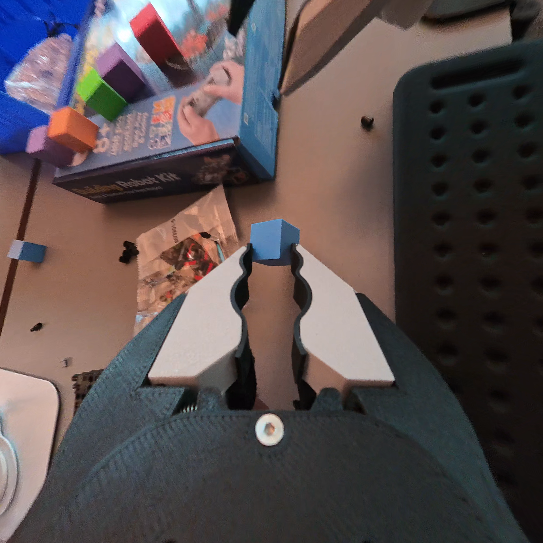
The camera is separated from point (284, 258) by 145 millimeters.
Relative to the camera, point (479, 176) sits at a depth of 149 millimeters.
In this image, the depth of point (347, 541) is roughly 36 millimeters.
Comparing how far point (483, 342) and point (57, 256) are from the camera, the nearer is point (483, 342).
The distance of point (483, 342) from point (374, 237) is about 94 millimeters.
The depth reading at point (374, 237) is 183 millimeters.
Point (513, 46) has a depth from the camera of 156 millimeters.
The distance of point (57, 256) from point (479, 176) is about 457 millimeters.
